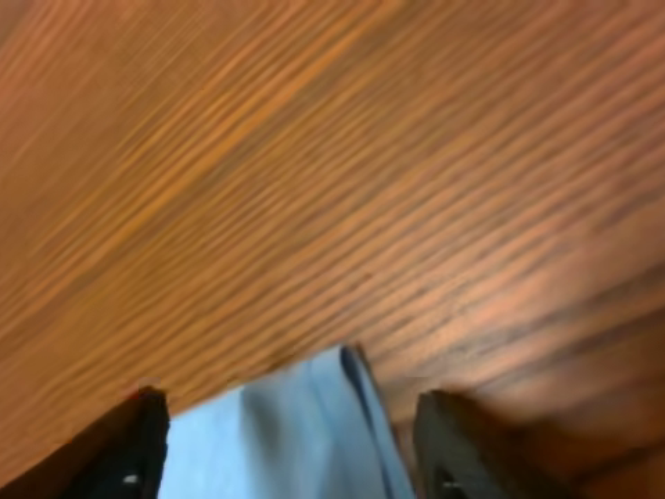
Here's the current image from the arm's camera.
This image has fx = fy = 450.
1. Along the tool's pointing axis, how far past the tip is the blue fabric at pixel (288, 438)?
1.6 centimeters
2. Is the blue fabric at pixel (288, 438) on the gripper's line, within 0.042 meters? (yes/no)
Yes
